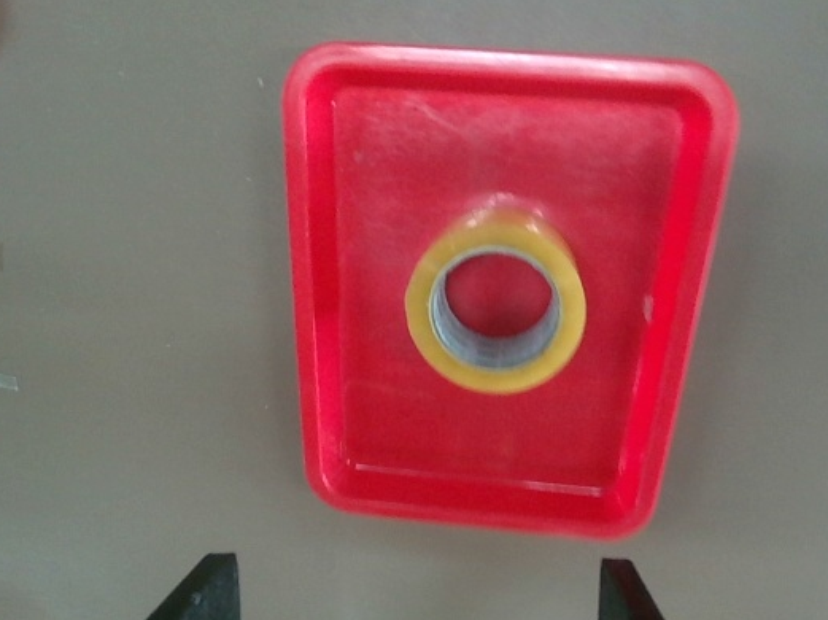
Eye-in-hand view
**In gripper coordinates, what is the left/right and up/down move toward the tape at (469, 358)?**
Right 1.6 cm, up 2.5 cm.

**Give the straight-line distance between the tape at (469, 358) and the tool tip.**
24.9 cm.

